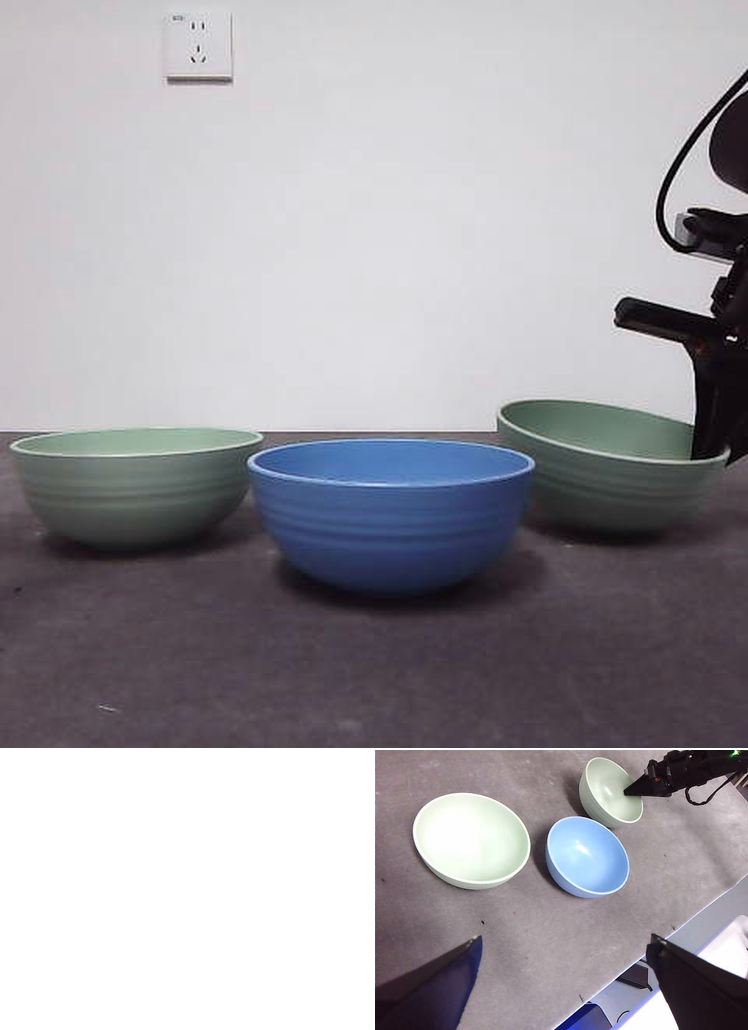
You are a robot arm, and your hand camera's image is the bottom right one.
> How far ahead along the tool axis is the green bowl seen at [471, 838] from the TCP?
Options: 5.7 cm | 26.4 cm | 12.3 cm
26.4 cm
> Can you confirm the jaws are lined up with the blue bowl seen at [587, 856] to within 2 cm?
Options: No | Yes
No
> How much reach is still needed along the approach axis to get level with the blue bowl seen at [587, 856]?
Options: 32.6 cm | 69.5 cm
32.6 cm
